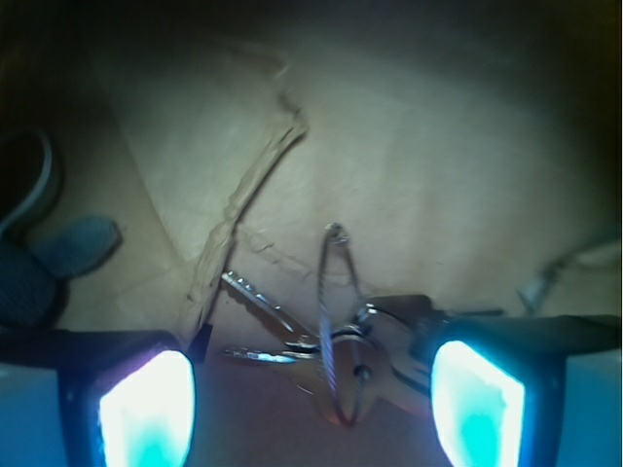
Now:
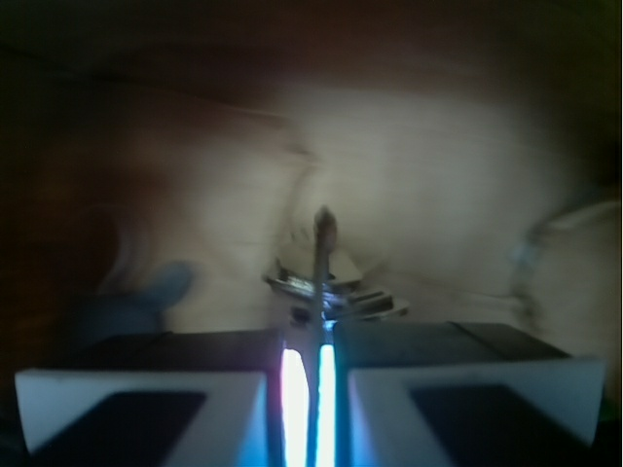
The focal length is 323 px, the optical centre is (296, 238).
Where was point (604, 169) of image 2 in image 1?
out of view
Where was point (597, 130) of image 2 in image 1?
out of view
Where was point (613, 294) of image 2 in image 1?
out of view
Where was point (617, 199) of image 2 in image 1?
out of view
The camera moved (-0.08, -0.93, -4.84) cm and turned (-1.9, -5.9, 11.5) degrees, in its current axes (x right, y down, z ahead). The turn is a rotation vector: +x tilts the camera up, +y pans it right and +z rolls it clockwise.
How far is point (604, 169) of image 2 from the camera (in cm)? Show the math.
Match in image 1: out of view, so can't triangulate
Estimated depth ≈ 12.8 cm
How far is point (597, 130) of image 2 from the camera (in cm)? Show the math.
Match in image 1: out of view, so can't triangulate
Estimated depth ≈ 12.7 cm
